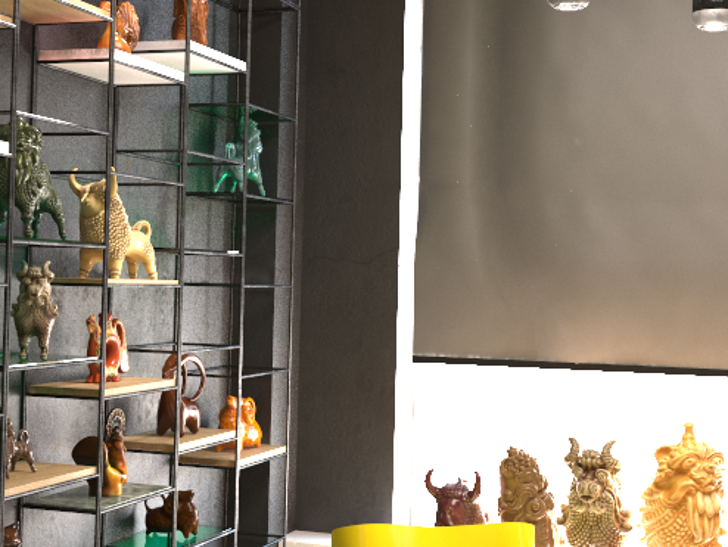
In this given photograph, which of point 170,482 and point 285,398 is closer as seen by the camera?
point 170,482

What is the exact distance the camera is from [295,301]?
555 cm

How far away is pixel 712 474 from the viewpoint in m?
4.39

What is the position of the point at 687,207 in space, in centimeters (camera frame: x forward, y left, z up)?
(510, -127, 26)

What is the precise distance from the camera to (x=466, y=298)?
5374 mm

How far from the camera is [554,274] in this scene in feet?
17.2

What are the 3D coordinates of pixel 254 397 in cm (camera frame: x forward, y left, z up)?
(535, 45, -51)

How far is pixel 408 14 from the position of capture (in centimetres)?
553

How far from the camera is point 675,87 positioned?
202 inches

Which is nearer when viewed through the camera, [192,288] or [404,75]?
[192,288]

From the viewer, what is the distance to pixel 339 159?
556 centimetres

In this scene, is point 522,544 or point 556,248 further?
point 556,248

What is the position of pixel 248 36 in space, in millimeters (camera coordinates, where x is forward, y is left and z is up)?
(4800, 428, 878)

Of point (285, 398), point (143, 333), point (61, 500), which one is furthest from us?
point (285, 398)

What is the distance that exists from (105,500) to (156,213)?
1.16m

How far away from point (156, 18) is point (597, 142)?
1.80m

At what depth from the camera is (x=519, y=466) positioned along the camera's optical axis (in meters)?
4.64

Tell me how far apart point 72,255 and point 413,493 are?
218 centimetres

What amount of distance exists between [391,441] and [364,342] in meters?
0.43

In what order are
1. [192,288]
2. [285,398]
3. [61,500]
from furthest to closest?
[285,398] > [192,288] > [61,500]

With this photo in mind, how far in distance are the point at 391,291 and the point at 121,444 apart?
1.64 meters

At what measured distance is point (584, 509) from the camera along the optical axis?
180 inches

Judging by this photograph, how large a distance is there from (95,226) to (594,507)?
1.97m
